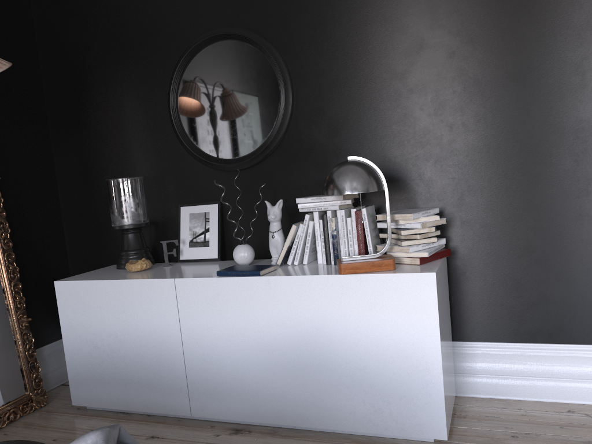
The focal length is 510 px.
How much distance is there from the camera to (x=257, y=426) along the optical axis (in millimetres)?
2941

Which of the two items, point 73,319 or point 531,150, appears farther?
point 73,319

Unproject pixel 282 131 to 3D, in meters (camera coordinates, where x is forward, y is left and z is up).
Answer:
(3.27, 0.09, 0.64)

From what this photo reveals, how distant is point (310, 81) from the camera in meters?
3.20

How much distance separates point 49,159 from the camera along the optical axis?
3988mm

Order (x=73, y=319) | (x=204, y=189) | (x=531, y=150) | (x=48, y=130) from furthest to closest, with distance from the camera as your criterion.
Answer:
(x=48, y=130) → (x=204, y=189) → (x=73, y=319) → (x=531, y=150)

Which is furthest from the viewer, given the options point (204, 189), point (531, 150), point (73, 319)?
point (204, 189)

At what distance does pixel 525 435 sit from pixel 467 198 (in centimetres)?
128

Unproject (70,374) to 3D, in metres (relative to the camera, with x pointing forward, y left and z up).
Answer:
(3.36, 1.48, -0.94)

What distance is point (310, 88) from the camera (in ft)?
10.5

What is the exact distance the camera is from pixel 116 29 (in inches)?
144

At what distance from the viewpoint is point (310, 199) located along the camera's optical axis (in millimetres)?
2966

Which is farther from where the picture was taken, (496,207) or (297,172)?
(297,172)

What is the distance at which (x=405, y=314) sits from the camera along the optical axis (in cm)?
250

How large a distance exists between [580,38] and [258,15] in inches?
73.1

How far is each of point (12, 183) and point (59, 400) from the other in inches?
62.2

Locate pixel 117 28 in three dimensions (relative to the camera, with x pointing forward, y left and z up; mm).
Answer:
(3656, 1276, 1456)

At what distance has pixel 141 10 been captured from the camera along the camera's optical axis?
3562 mm

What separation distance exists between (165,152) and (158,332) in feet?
4.29

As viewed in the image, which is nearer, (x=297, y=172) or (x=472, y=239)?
(x=472, y=239)

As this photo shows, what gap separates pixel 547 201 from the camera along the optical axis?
9.20ft

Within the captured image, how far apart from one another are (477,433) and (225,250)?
6.35 ft

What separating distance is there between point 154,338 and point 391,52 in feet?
7.22
